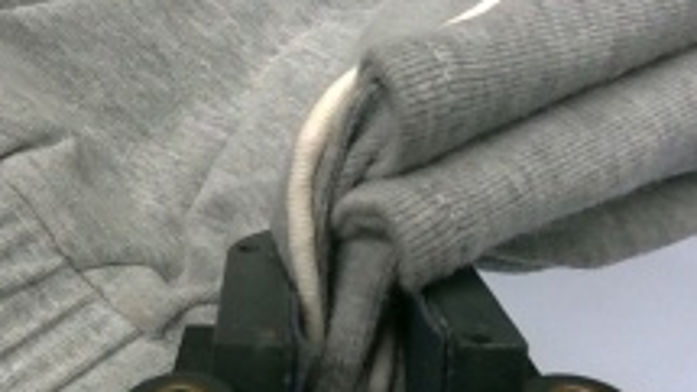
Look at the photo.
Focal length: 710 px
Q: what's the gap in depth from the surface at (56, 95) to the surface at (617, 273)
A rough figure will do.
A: 125 millimetres
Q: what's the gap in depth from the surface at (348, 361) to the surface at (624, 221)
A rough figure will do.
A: 23 millimetres
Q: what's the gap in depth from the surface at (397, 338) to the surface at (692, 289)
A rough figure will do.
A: 160 millimetres
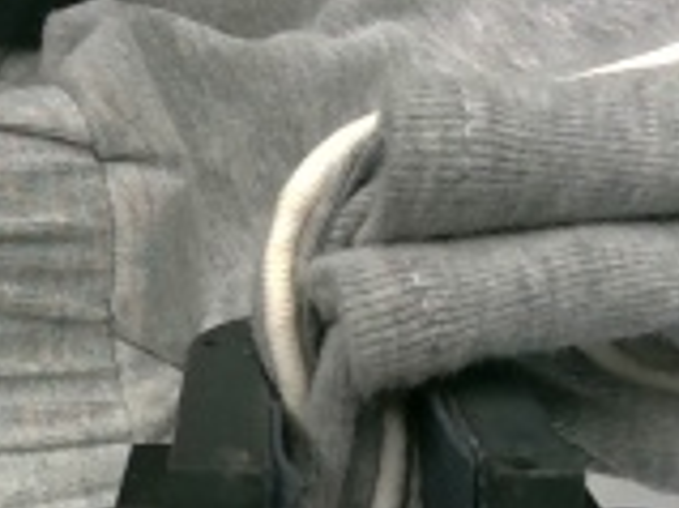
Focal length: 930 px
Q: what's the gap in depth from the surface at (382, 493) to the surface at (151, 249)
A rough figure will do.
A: 44 millimetres
